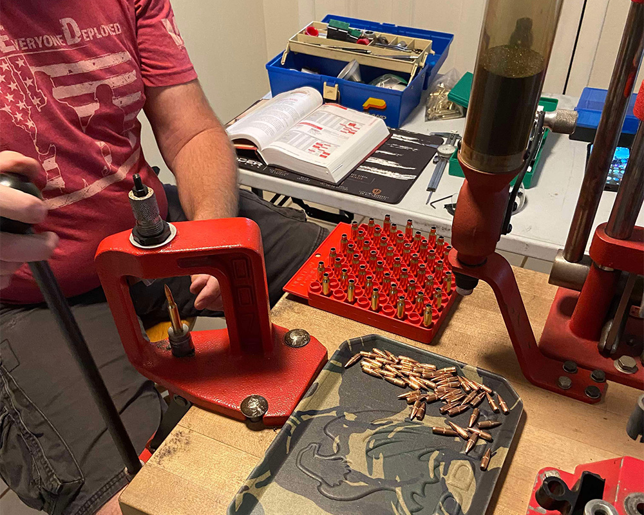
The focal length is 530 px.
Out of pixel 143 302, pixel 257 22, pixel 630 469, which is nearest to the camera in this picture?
pixel 630 469

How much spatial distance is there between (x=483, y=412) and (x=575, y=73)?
5.52 ft

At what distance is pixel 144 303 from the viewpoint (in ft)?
3.43

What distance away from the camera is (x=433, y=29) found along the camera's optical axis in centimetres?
205

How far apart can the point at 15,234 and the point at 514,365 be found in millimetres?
633

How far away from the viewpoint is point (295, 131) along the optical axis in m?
1.33

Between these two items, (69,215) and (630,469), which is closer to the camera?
(630,469)

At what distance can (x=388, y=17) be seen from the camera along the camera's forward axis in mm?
2100

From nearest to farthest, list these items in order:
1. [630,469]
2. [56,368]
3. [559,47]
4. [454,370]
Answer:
[630,469], [454,370], [56,368], [559,47]

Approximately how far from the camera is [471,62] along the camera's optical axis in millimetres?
2070

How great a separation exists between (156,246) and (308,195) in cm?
65

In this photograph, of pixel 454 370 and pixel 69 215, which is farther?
pixel 69 215

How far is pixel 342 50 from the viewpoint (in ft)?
4.89

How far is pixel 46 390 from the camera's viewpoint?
2.83 feet

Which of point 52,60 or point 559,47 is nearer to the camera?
point 52,60

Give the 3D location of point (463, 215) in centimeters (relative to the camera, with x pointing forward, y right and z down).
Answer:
(61, 16, -5)

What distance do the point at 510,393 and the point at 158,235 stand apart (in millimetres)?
475

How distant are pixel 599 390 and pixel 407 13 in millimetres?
1768

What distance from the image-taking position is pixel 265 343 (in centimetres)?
74

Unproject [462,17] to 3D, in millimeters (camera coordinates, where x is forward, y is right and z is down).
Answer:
(1983, 523, -891)

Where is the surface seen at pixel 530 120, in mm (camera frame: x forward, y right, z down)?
(554, 217, -143)

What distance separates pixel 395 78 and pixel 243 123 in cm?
45

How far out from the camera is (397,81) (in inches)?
58.3
